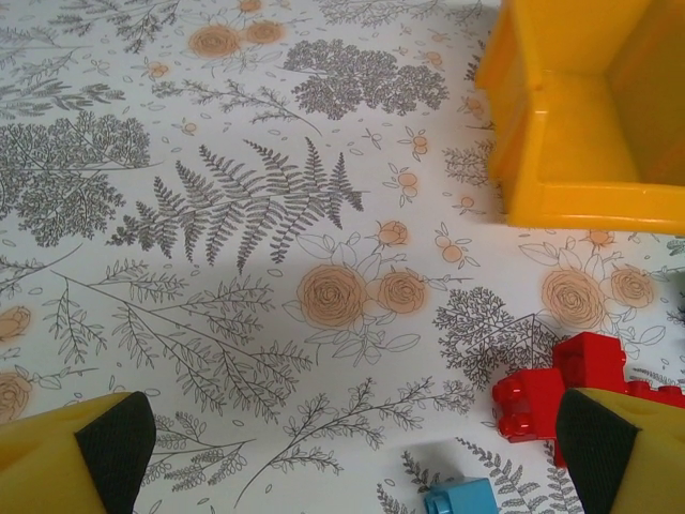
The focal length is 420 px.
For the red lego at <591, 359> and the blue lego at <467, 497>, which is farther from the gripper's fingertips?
the red lego

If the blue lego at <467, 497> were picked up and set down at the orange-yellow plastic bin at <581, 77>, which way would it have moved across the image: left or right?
right

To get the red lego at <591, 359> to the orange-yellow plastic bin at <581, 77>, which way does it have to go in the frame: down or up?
up

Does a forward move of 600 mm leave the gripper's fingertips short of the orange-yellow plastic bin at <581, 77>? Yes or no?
no

